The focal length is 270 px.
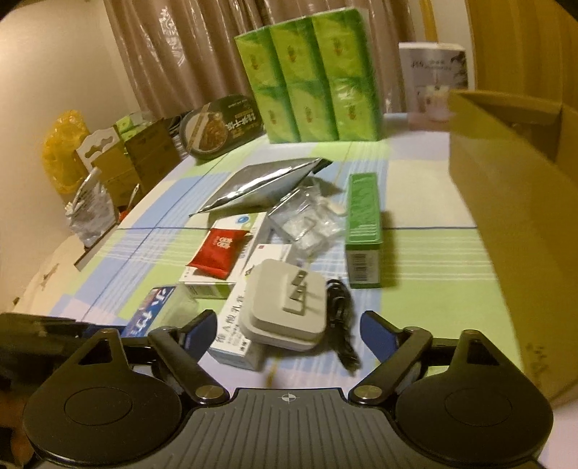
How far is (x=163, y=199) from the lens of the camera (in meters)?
0.499

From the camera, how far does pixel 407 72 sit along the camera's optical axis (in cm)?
39.7

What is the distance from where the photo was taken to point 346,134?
19.07 inches

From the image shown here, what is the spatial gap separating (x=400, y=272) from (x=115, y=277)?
1.238 ft

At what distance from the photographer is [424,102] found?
425mm

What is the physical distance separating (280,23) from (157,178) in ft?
3.424

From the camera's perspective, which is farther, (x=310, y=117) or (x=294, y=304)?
(x=310, y=117)

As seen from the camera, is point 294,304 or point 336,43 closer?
point 294,304

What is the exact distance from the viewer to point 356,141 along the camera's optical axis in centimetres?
48.4

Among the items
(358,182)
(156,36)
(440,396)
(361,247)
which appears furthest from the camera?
(156,36)

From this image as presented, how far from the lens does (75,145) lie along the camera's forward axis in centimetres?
105.3

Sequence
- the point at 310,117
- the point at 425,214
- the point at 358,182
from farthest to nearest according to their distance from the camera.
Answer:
1. the point at 310,117
2. the point at 425,214
3. the point at 358,182

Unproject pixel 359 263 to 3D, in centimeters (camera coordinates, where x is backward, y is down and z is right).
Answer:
(-21.8, 1.2, 5.9)

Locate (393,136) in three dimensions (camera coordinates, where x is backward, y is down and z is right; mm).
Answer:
(-472, -223, 208)

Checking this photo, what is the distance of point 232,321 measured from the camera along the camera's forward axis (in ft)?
0.686

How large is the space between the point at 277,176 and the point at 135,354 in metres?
0.288

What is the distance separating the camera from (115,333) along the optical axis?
0.075 meters

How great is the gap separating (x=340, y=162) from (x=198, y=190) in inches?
10.35

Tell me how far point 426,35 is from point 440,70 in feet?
1.970

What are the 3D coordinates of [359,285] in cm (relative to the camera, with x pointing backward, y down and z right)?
(-23.5, 3.2, 6.5)

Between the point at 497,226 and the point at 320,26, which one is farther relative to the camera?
the point at 320,26

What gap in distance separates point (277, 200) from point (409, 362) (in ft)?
1.031

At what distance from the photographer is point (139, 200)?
43.36 inches
